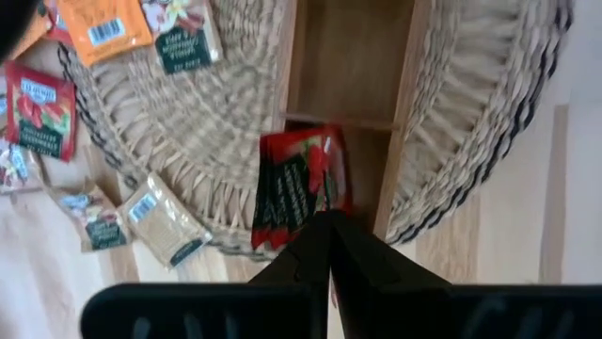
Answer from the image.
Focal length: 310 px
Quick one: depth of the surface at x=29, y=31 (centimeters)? 25.0 cm
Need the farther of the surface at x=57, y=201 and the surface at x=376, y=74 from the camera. The surface at x=57, y=201
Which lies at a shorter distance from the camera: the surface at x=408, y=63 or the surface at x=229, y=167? The surface at x=408, y=63
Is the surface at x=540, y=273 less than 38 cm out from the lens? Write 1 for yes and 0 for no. 1
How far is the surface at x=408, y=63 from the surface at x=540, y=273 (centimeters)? 19.8 cm
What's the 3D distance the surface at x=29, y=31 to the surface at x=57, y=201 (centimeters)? 14.7 cm
